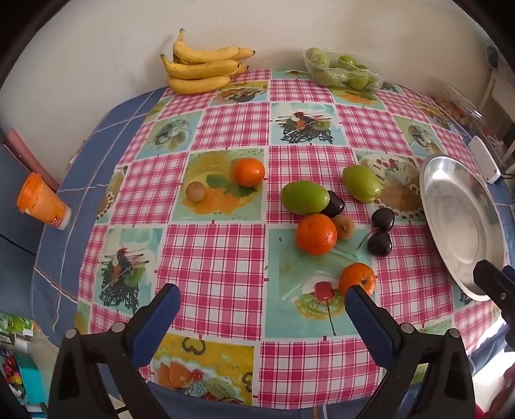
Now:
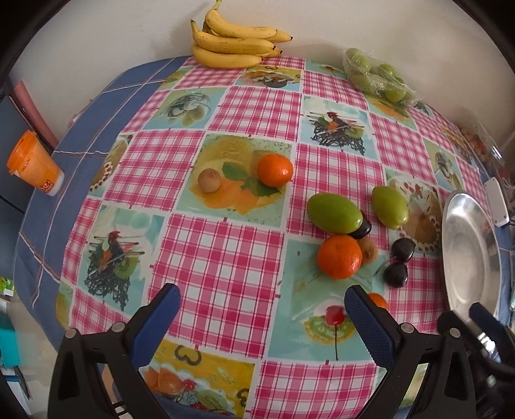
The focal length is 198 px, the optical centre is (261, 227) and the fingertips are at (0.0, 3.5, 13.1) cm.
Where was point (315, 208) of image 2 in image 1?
[287, 197]
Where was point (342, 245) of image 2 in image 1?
[313, 222]
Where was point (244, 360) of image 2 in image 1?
[244, 343]
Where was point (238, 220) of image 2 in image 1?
[224, 221]
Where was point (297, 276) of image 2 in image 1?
[282, 259]
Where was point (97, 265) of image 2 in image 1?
[109, 279]
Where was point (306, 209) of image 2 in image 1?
[281, 201]
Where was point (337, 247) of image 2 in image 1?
[309, 225]
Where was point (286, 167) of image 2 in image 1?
[257, 168]
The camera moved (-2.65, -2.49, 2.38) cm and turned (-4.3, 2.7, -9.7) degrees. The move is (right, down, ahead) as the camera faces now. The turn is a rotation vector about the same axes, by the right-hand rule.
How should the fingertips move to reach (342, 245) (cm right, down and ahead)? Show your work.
Match in image 1: (313, 222)
Lens distortion: too large to triangulate
Depth ≈ 15.5 cm
Right of the camera ≈ 6.8 cm
Down from the camera ≈ 1.5 cm
From the fingertips = (right, down, depth) − fingertips = (6.8, 1.5, 15.5) − (0.0, 3.5, 13.1) = (6.8, -2.0, 2.4) cm
If I closed now, would that point be between the fingertips? no
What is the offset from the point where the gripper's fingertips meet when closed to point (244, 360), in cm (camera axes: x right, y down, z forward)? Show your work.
Match in image 1: (244, 343)
Lens distortion: too large to triangulate
Depth ≈ 14.8 cm
Right of the camera ≈ -1.5 cm
Down from the camera ≈ 11.9 cm
From the fingertips = (right, down, depth) − fingertips = (-1.5, 11.9, 14.8) − (0.0, 3.5, 13.1) = (-1.5, 8.4, 1.7) cm
If I closed now, would that point be between the fingertips? no
